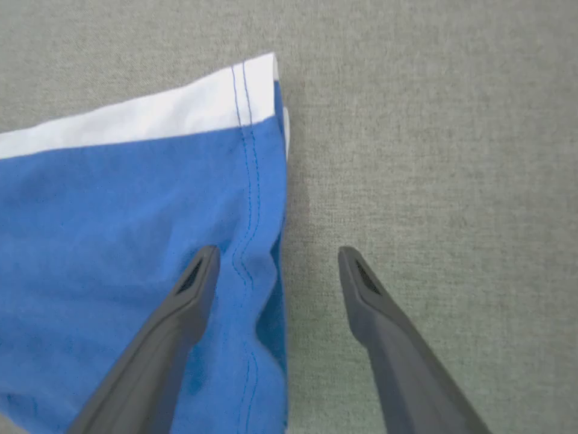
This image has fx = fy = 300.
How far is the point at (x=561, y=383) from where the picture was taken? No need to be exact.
Maybe 11 centimeters.
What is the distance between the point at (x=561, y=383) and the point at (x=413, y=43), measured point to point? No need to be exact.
About 16 centimeters apart.
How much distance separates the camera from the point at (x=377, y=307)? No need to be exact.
Roughly 8 centimeters.
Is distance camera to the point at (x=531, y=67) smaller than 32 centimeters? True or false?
true
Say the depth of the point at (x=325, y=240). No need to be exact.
That's 13 centimeters.
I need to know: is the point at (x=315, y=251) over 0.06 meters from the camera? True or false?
true
